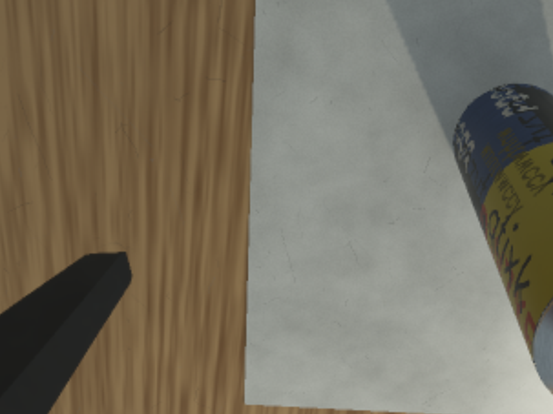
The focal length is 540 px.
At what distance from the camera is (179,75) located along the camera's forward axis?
23.8cm

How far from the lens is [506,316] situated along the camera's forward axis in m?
0.278

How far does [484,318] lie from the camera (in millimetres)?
280

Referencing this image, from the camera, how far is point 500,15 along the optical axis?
0.203m

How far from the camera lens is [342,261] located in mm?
274

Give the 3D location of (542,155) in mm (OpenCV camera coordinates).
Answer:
(83, -16, 153)

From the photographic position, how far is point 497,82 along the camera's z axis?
0.710 ft

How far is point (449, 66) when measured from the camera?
0.216m

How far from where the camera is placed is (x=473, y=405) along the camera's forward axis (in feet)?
1.030

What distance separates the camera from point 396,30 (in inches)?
8.38
